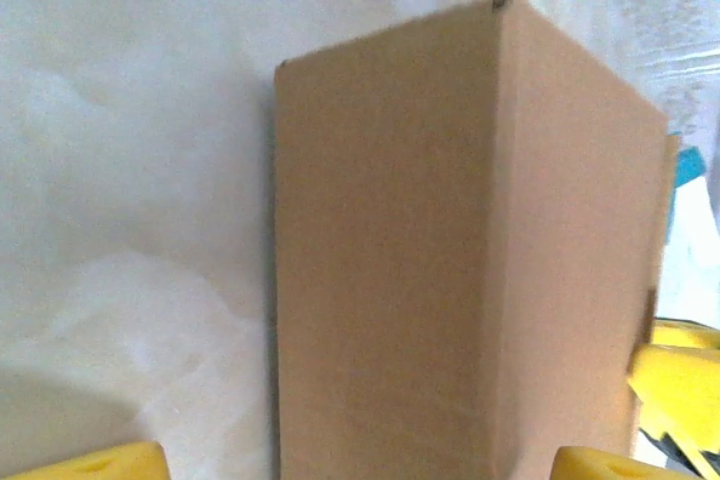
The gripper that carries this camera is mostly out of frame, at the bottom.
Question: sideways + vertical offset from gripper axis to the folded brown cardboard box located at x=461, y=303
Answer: Right by 1.7 centimetres; up by 3.6 centimetres

